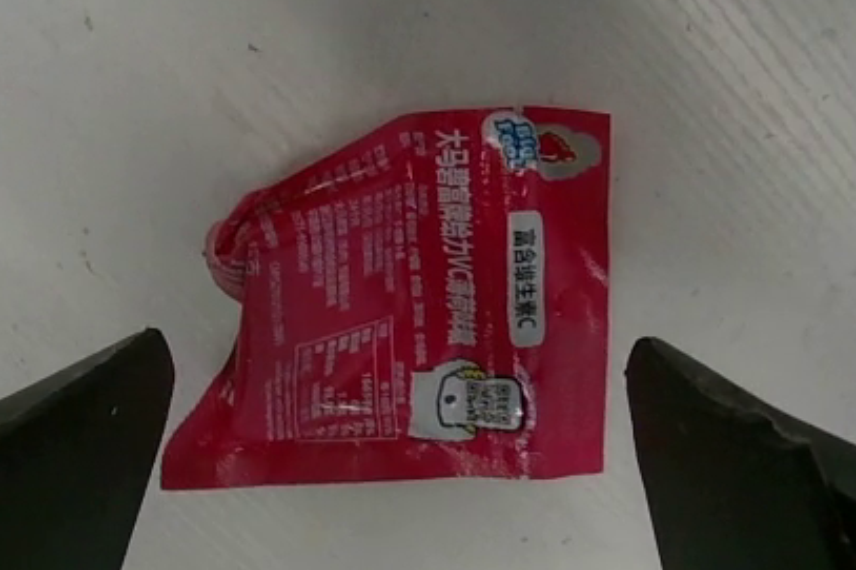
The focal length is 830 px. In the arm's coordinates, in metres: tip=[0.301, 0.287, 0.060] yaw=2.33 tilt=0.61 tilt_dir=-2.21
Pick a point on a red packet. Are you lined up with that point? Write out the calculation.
Red packet: pixel (419, 278)
Going straight down, the gripper lands at: (423, 294)
Offset right in the image ≈ -0.001 m
Offset up in the image ≈ 0.004 m
Image right, in the arm's axes = (cos(yaw), sin(yaw)) = (cos(2.33), sin(2.33)) = (-0.688, 0.725)
Image up, in the arm's axes = (-sin(yaw), cos(yaw)) = (-0.725, -0.688)
Move = offset right · image right + offset up · image up = -0.001 · (-0.688, 0.725) + 0.004 · (-0.725, -0.688) = (-0.002, -0.003) m
New position = tip + move = (0.301, 0.287) + (-0.002, -0.003) = (0.299, 0.284) m
Distance to move = √((-0.002)² + (-0.003)²) = 0.004 m
Lined up (within 0.02 m)? 0.004 < 0.02, so yes
